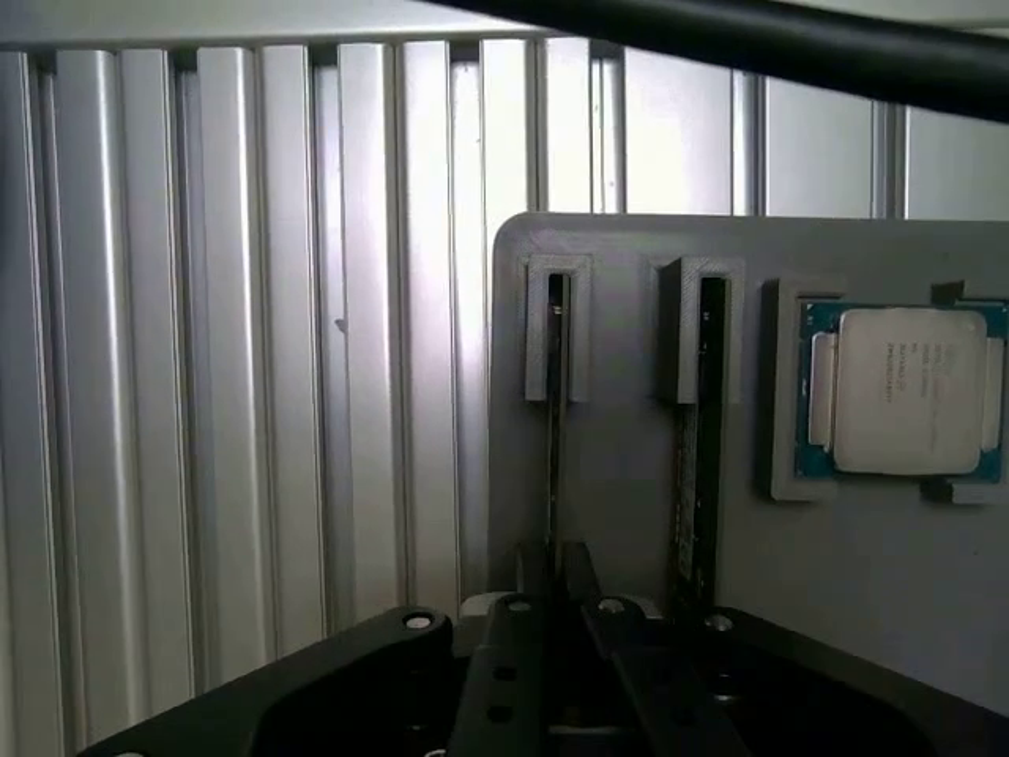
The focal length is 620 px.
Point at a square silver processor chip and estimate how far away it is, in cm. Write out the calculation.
Pixel: (912, 363)
Endpoints: (906, 475), (914, 308)
Size in pixels = √((914 − 906)² + (475 − 308)²) = 167 px
True size ≈ 4.2 cm
Distance from the camera = focal length × true size / size in pixels = 620 × 4.2 / 167 = 15.6 cm
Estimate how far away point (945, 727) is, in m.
0.074
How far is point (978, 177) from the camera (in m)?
0.173
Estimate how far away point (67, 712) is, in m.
0.186
